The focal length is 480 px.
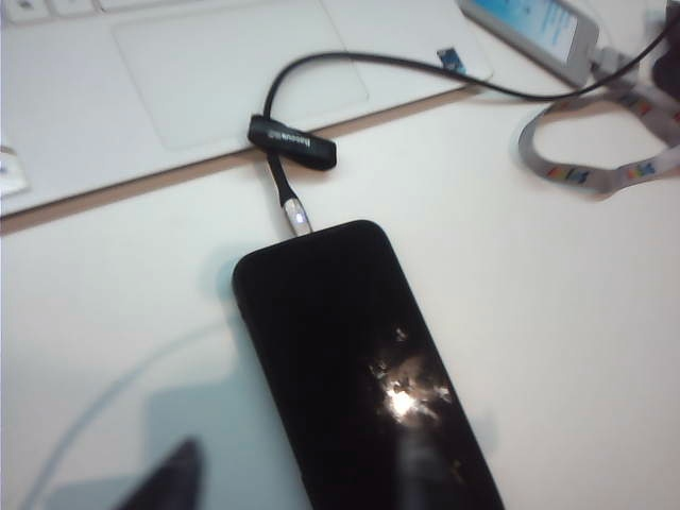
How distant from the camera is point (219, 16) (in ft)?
0.810

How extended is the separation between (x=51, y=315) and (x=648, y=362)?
317 mm

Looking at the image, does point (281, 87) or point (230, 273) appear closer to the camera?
point (230, 273)

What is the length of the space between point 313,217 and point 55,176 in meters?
0.113

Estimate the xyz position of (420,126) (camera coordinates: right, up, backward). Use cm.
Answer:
(4.2, 7.6, -28.3)

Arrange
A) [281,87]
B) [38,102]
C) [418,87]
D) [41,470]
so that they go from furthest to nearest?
[418,87] → [281,87] → [38,102] → [41,470]

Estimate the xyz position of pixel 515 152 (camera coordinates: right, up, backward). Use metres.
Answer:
(0.104, 0.065, -0.303)

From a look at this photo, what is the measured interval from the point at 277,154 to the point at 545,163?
164 mm

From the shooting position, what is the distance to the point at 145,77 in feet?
0.739

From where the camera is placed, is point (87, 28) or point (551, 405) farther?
point (551, 405)

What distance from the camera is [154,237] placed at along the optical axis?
0.706 ft

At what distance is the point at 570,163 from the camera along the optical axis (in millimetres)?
316

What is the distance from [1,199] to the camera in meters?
0.191

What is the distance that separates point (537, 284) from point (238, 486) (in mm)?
191

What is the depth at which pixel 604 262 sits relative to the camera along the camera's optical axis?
302 millimetres

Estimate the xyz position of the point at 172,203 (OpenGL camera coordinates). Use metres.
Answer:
(-0.081, 0.024, -0.222)

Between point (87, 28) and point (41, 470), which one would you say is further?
point (87, 28)

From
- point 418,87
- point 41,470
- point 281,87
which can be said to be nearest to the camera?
point 41,470

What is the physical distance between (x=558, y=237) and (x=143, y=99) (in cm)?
24.1

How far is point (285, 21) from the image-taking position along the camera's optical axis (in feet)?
0.854

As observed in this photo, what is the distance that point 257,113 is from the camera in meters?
0.241

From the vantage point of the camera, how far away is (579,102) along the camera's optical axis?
0.334 metres

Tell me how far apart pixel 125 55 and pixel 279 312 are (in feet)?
0.456
